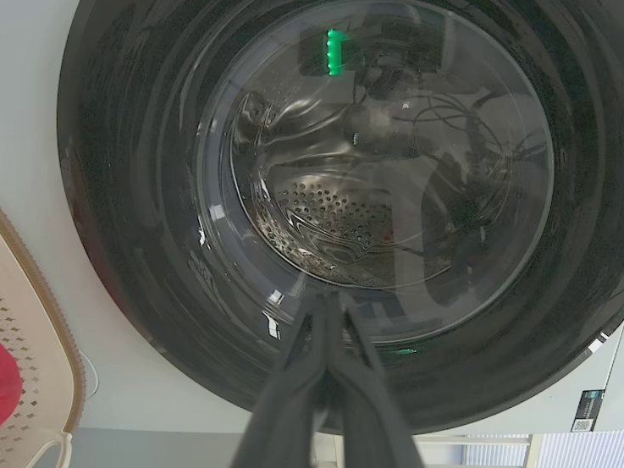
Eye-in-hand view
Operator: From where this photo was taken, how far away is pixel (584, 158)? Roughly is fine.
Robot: 278 millimetres
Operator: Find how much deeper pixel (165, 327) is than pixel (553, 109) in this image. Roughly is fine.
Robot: 87 millimetres
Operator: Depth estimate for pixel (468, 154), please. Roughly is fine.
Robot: 333 millimetres
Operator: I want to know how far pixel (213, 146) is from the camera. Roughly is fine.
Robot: 349 millimetres
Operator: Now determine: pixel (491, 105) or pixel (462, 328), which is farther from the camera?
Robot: pixel (462, 328)
